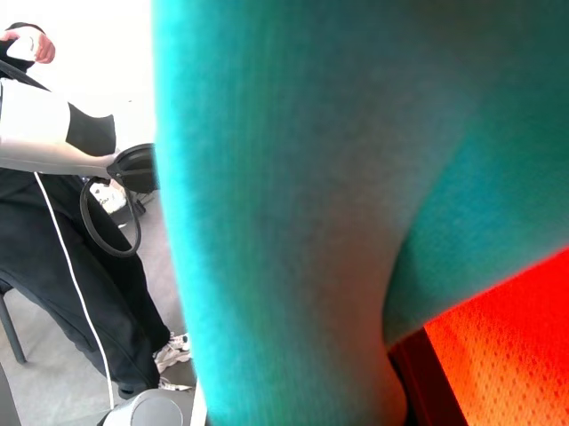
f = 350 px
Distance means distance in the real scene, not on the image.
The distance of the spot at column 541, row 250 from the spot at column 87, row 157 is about 330 millimeters.
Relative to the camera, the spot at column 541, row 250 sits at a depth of 69 millimeters.
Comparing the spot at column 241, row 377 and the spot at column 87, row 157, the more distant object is the spot at column 87, row 157.
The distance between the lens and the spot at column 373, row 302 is 65 millimeters.
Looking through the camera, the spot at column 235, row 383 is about 62 millimeters away.
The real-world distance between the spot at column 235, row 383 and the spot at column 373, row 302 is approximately 29 millimeters.
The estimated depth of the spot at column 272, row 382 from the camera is 62 millimeters.
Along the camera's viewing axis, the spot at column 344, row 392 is 65 millimeters out.
